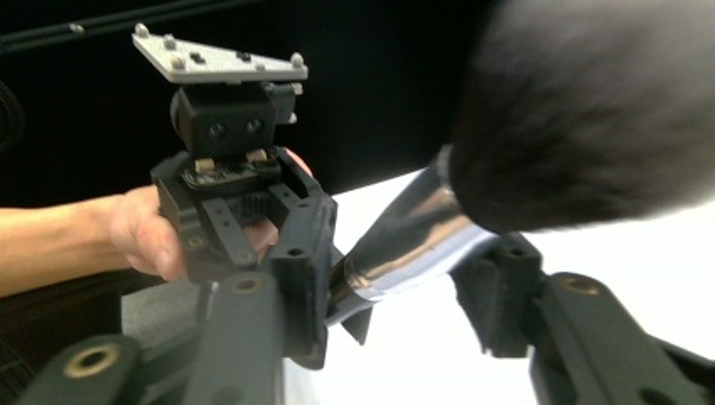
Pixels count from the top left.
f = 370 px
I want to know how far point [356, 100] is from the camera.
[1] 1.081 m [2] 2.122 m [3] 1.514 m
1
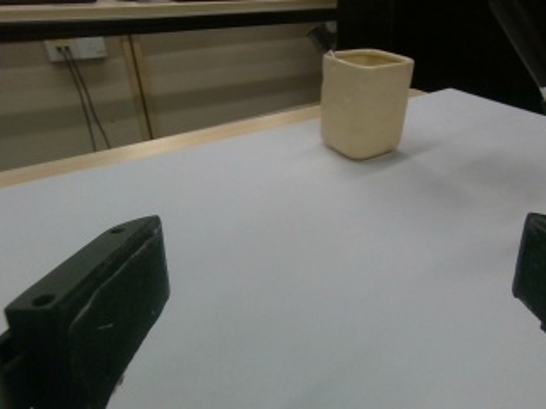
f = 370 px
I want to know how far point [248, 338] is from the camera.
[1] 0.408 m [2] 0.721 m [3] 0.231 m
3
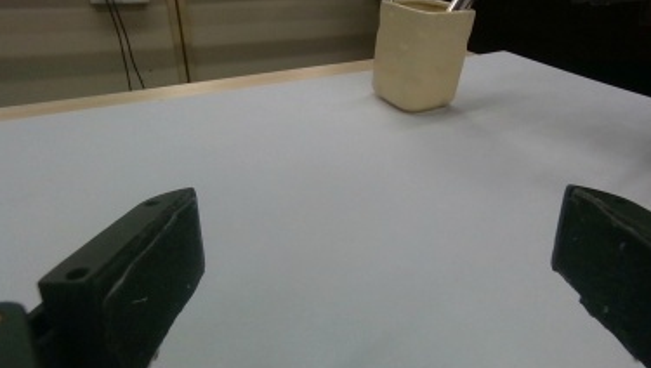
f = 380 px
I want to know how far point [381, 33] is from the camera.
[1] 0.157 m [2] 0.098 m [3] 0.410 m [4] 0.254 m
3
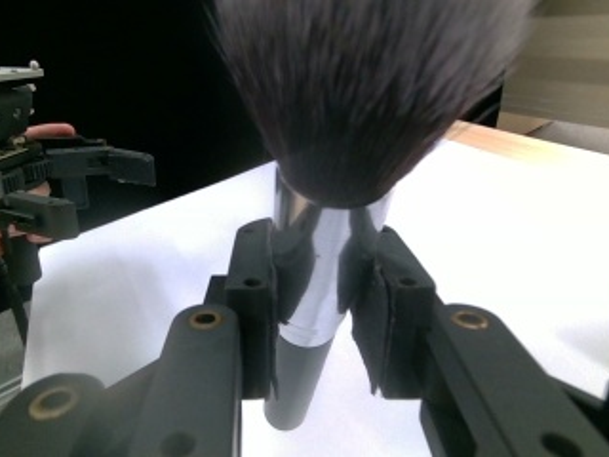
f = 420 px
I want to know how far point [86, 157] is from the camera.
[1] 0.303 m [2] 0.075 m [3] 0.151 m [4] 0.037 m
1
